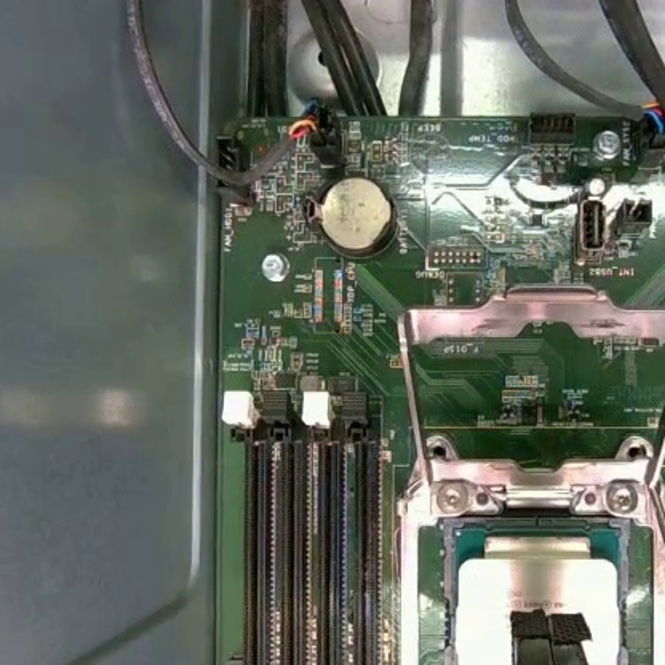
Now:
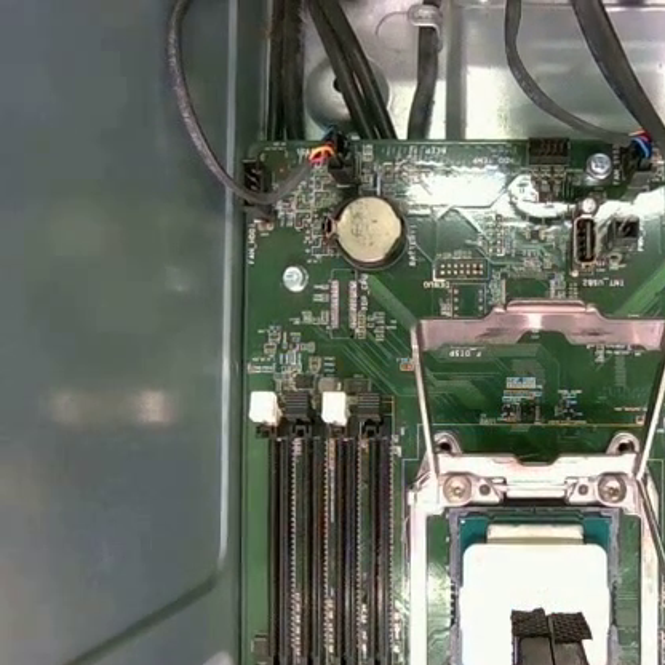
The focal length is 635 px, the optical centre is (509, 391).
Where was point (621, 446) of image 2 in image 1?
[631, 451]
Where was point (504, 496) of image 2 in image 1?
[503, 505]
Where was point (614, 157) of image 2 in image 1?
[624, 135]
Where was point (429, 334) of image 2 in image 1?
[419, 326]
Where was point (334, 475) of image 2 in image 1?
[318, 482]
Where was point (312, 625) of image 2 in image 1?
[293, 647]
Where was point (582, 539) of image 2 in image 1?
[589, 553]
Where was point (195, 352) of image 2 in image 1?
[162, 347]
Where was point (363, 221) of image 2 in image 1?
[349, 204]
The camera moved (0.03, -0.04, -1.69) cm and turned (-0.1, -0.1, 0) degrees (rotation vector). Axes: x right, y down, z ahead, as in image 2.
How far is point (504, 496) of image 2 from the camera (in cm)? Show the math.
Same point in image 1: (503, 505)
Lens distortion: small
With the camera's turn undone = (503, 505) rotated by (0.1, 0.1, 0) degrees = (504, 504)
Disparity in y = 504 - 496 = 8 px, too small to triangulate
Depth: about 19.0 cm
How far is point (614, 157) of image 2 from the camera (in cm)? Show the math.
Same point in image 1: (624, 135)
Lens distortion: small
With the camera's turn undone = (624, 135) rotated by (0.1, 0.1, 0) degrees = (625, 134)
Disparity in y = 134 - 157 = -23 px
Pixels from centre = 134 - 391 = -257 px
Depth = (focal length * move down - pixels from centre * move ahead) / disparity = (635 * (-0.04) - (-257) * (-1.69)) / (-23) = (-25.4 - 434.33) / (-23) = -459.73 / (-23) = 20.0 cm
